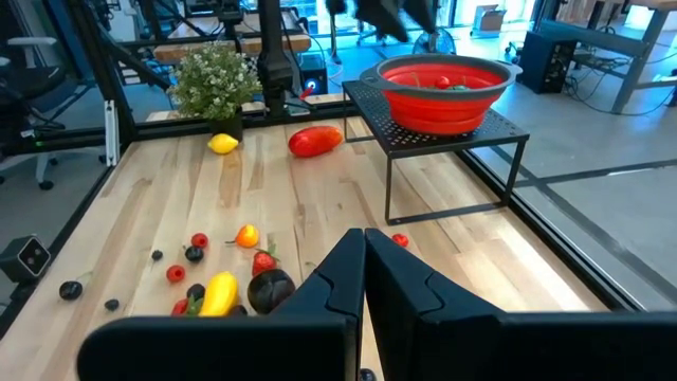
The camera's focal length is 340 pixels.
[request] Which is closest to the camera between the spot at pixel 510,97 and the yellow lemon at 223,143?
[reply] yellow lemon at 223,143
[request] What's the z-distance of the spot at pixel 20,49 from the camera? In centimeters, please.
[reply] 264.2
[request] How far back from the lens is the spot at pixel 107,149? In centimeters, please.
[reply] 74.9
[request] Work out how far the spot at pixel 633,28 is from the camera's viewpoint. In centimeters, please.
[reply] 262.4
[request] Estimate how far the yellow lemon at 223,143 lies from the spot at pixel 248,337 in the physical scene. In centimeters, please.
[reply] 76.3
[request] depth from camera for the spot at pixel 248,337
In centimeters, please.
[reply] 3.5
